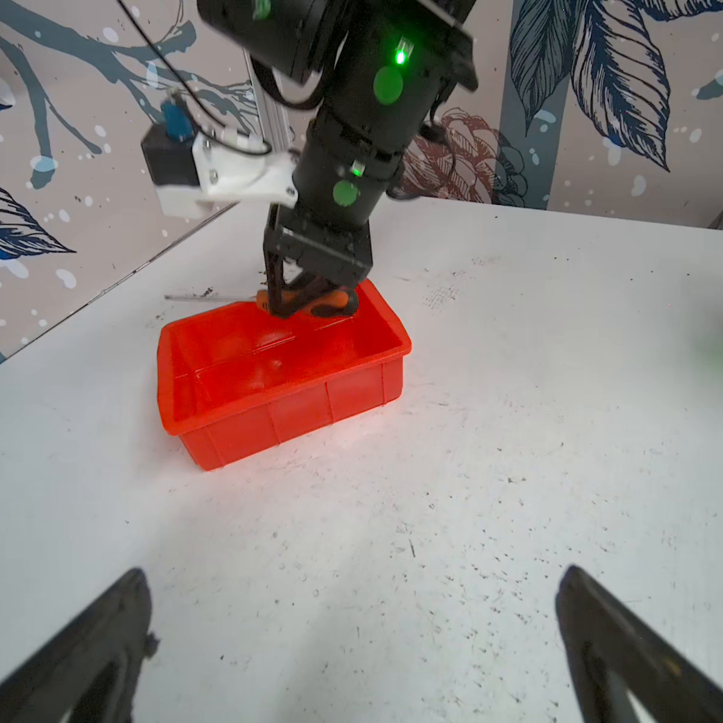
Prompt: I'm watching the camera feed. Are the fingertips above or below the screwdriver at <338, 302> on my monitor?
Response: In the shot, the fingertips are below the screwdriver at <338, 302>.

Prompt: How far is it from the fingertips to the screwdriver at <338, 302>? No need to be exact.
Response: Measured at the fingertips, my distance to the screwdriver at <338, 302> is 20 cm.

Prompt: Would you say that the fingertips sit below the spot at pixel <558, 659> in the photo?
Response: No.

